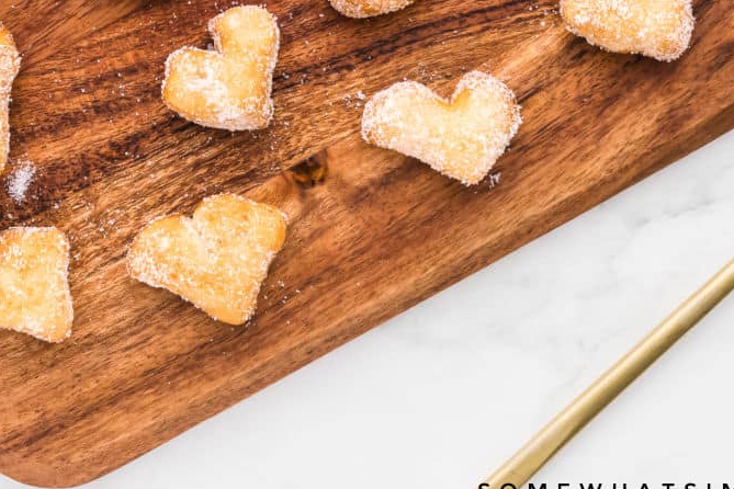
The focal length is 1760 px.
the heart shaped donut at pixel x=212, y=254 width across: 4.5 cm
the heart shaped donut at pixel x=212, y=254 observed depth: 50.1 cm
